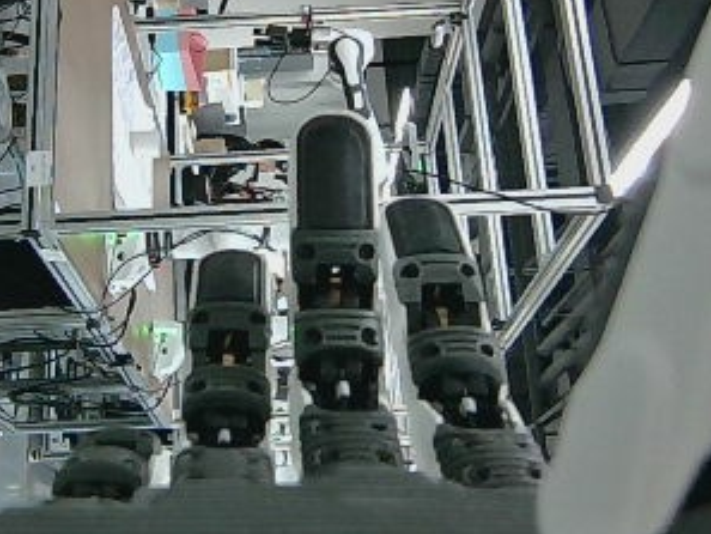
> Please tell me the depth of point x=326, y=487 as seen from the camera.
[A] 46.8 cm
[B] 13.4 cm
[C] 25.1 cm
[B]
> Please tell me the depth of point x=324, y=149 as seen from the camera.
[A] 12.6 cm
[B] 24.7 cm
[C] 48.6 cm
[B]
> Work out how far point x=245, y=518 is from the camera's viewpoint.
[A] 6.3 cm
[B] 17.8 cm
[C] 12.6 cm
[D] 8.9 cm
[C]
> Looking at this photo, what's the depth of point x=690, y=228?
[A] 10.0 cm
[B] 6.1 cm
[A]
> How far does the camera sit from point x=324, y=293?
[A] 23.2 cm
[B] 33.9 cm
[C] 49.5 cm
[A]
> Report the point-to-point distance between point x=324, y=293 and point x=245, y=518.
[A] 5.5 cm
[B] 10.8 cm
[B]
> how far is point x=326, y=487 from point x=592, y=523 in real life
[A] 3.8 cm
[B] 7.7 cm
[A]
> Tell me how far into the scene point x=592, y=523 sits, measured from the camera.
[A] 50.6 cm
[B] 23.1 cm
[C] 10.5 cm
[C]
